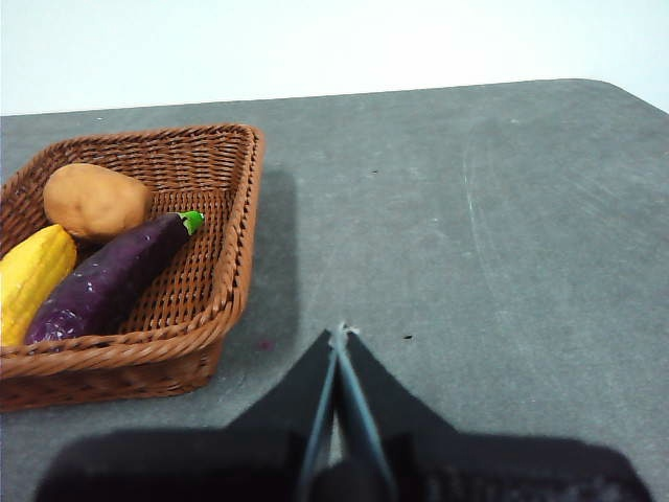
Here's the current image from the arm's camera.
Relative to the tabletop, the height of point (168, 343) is 0.062 m.
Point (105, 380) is 0.031 m above the tabletop.
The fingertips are 0.117 m off the tabletop.
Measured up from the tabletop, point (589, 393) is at 0.000 m.
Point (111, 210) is 0.057 m above the tabletop.
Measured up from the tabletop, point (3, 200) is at 0.060 m.
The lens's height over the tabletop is 0.214 m.
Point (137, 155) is 0.047 m above the tabletop.
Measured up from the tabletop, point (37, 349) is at 0.063 m.
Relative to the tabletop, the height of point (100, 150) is 0.054 m.
